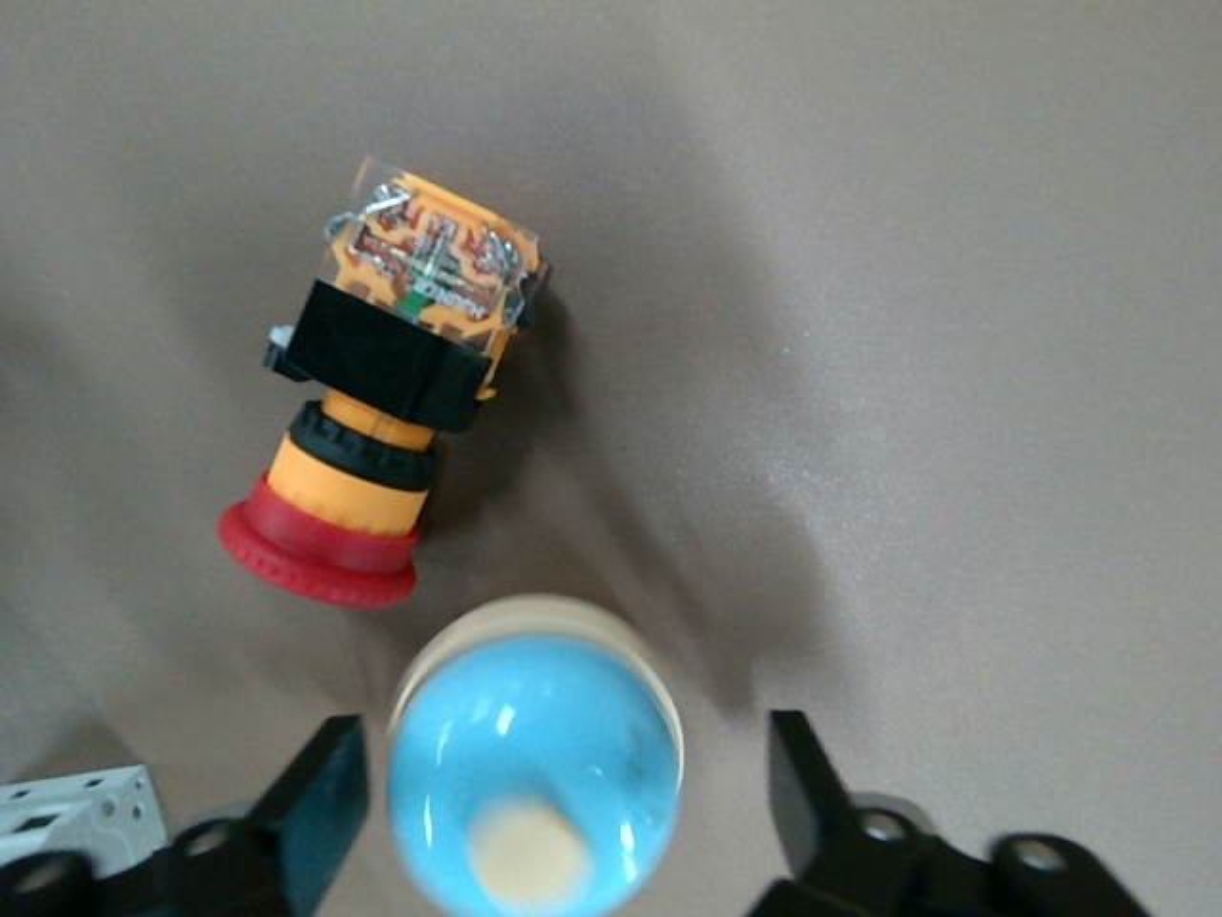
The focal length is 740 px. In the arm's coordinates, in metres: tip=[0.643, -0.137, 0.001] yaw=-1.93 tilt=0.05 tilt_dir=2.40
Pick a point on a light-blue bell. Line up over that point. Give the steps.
Light-blue bell: at (535, 765)
Spot straight below the gripper: (566, 730)
Error right in the image ≈ -0.004 m
Error up in the image ≈ 0.010 m (measured in the arm's xy plane; from this camera angle, the point appears below the landing spot)
Image right, in the arm's axes = (cos(yaw), sin(yaw)) = (cos(-1.93), sin(-1.93)) = (-0.352, -0.936)
Image up, in the arm's axes = (-sin(yaw), cos(yaw)) = (0.936, -0.352)
Move = error right × image right + error up × image up = -0.004 × (-0.352, -0.936) + 0.010 × (0.936, -0.352) = (0.011, 0.000) m
Goal = tip + move = (0.643, -0.137) + (0.011, 0.000) = (0.654, -0.137) m
Distance to move = √(0.011² + 0.000²) = 0.011 m
Lined up before the move (within 0.02 m)? 0.011 < 0.02, so yes
